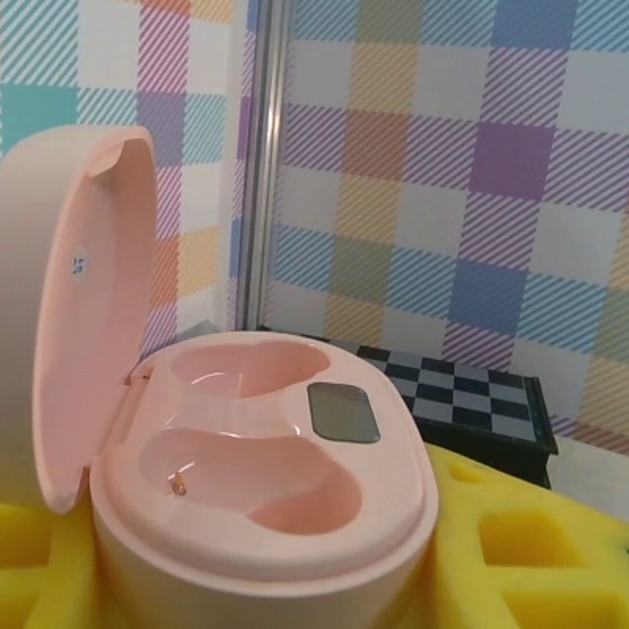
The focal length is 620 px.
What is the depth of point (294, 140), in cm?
89.4
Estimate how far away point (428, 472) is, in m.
0.072
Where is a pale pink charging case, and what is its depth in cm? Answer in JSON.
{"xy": [239, 518], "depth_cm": 6.0}
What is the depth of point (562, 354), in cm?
76.1
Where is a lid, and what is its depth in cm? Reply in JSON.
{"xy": [36, 247], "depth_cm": 5.6}
